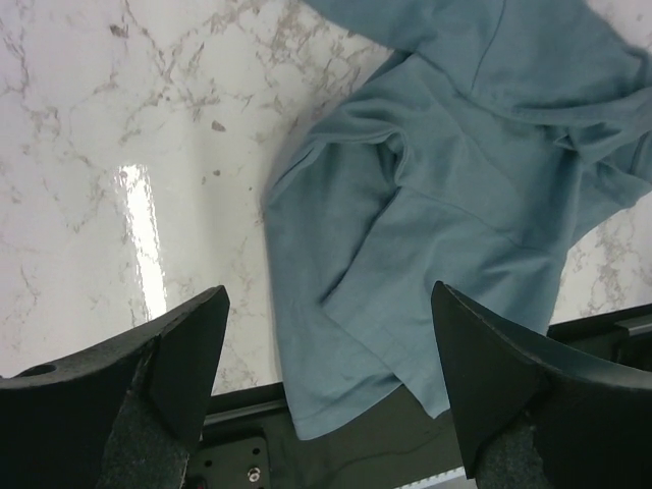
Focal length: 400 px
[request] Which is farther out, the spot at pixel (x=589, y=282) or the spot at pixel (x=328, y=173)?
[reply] spot at pixel (x=589, y=282)
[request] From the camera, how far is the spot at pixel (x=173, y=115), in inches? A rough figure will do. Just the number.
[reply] 11
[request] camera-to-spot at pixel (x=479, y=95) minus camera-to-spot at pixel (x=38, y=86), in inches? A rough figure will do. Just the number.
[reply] 3
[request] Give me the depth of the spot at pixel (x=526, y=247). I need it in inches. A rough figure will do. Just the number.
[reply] 15
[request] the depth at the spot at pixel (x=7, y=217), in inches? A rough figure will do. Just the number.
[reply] 10
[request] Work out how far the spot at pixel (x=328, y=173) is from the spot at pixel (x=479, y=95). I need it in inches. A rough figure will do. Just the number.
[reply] 6
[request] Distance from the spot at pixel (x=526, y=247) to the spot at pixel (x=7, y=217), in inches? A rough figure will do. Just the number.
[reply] 16
